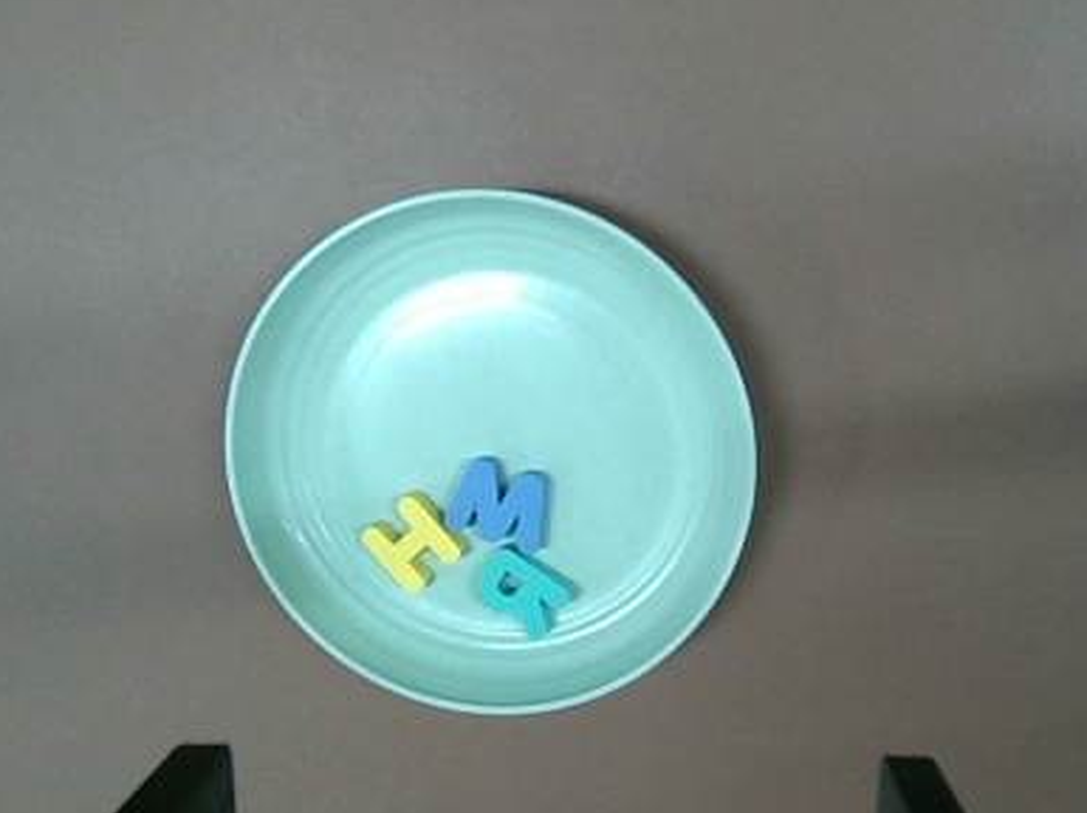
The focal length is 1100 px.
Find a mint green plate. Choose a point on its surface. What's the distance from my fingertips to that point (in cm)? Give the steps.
Where the fingertips would meet: at (558, 809), depth ~ 16.4 cm
Mint green plate: at (464, 326), depth ~ 41.9 cm
Forward = object depth - fingertip depth = 41.9 - 16.4 = 25.5 cm
Right of the fingertips ~ -5.2 cm
Down from the fingertips ~ -8.9 cm
Total distance = sqrt(forward**2 + right**2 + down**2) = sqrt(25.5**2 + (-5.2)**2 + (-8.9)**2) = 27.5 cm
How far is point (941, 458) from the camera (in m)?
0.416
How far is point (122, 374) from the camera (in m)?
0.440
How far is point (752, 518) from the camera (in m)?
0.427
